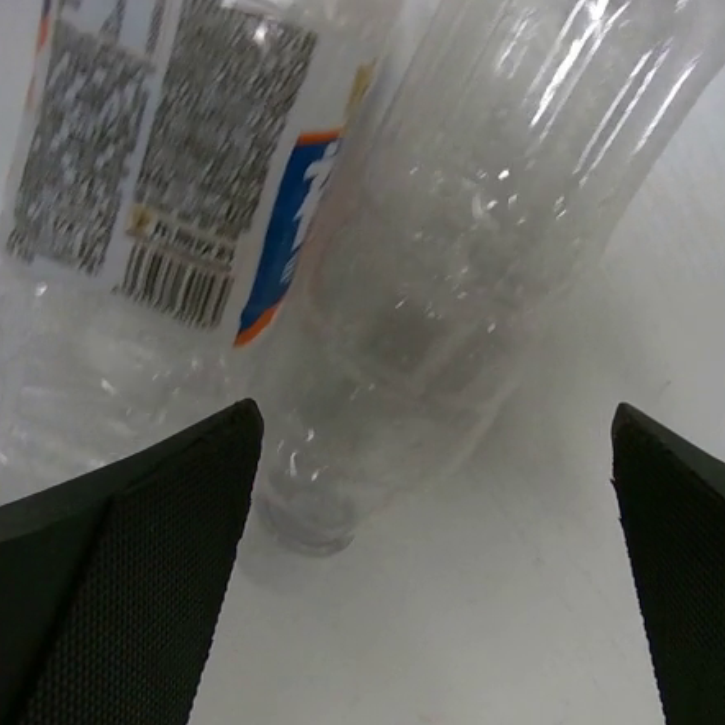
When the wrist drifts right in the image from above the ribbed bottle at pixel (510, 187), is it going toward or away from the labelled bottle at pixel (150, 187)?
Away from

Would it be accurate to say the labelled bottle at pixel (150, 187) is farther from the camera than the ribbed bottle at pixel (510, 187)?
No

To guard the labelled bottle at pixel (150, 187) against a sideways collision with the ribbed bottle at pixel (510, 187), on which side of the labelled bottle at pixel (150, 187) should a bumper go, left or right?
Right

